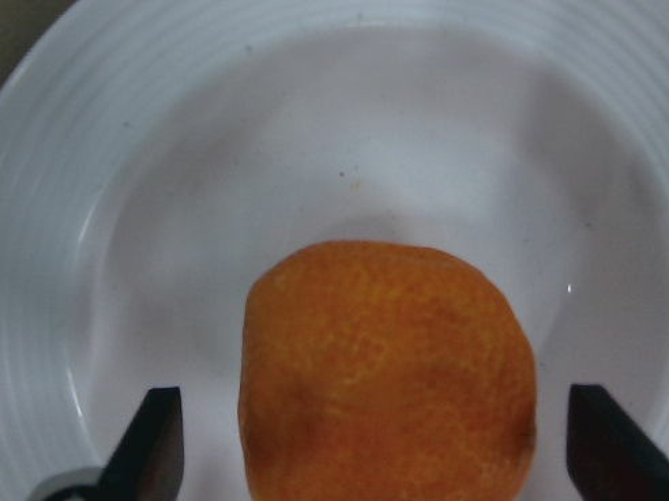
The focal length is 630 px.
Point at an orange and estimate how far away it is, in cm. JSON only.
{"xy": [390, 385], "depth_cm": 12.7}
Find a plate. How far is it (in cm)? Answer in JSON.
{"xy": [423, 64], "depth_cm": 16.3}
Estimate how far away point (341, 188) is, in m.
0.180
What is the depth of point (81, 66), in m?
0.145
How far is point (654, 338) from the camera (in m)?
0.179
